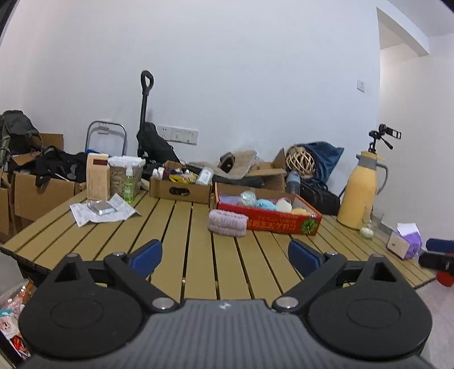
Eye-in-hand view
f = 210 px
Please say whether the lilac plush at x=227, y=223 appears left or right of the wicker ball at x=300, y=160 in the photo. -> Left
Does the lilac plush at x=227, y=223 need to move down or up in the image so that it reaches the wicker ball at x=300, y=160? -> Up
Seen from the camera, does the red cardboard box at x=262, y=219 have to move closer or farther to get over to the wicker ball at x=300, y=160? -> Farther
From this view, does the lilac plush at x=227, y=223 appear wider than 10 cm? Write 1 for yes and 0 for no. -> 0
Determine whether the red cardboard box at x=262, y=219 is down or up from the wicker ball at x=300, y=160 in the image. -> Down
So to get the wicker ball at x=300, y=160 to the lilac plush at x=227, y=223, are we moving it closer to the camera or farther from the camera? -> Closer
